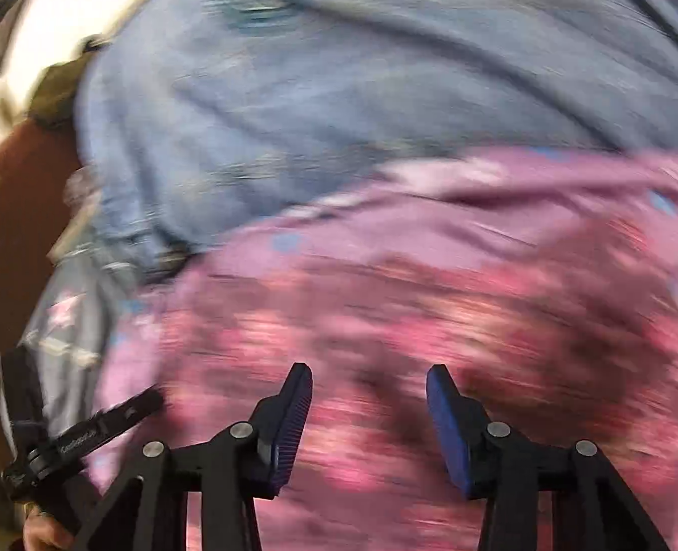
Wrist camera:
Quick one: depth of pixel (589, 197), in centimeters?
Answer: Depth: 15.8 cm.
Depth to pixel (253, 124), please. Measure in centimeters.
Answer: Roughly 29.8 cm.
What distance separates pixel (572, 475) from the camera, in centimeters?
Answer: Somewhere near 4.7 cm.
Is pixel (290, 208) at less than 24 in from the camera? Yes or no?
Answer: Yes.
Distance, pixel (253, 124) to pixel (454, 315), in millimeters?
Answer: The distance is about 275 mm.
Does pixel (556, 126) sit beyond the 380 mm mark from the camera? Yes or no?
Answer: No.
